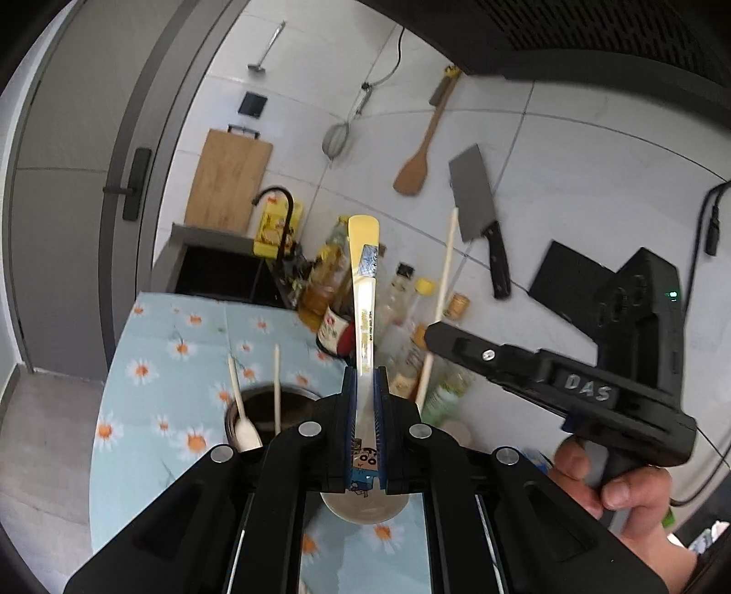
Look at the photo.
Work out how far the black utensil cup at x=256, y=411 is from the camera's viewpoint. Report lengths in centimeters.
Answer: Looks like 21.8 centimeters.
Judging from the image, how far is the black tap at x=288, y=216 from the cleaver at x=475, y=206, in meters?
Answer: Close to 0.676 meters.
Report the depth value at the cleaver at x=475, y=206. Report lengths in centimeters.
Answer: I'd say 44.0 centimeters.
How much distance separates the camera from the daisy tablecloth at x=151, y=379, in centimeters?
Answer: The depth is 33.1 centimeters.
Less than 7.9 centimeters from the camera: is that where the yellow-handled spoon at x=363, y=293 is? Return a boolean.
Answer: false
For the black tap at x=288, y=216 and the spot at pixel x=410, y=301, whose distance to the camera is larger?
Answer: It's the black tap at x=288, y=216.
